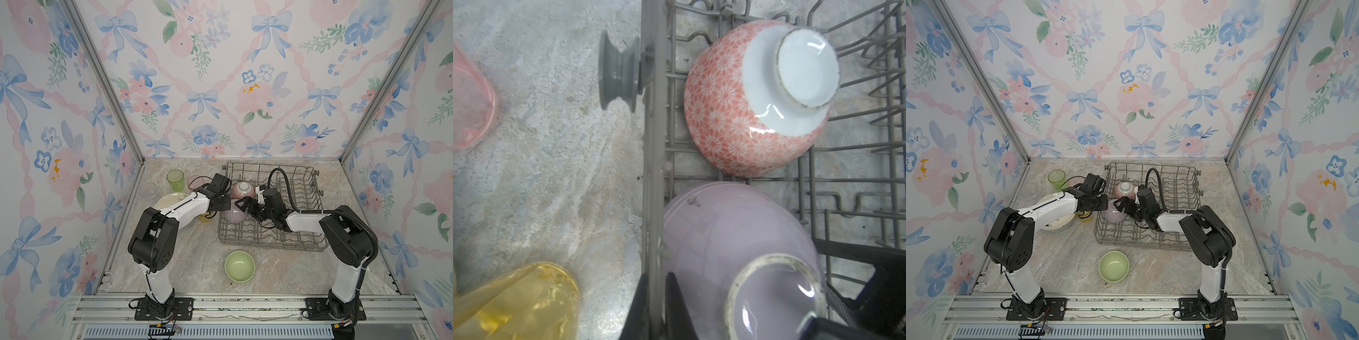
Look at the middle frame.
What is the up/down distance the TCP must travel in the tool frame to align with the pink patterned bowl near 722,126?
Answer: Up by 5.7 cm.
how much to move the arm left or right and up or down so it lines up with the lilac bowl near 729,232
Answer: Right by 3.7 cm; up by 2.1 cm.
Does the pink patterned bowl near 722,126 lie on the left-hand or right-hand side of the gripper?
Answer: Right.
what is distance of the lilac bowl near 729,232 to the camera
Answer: Around 9.5 cm.
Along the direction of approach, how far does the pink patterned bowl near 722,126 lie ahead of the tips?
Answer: Around 6.7 cm.
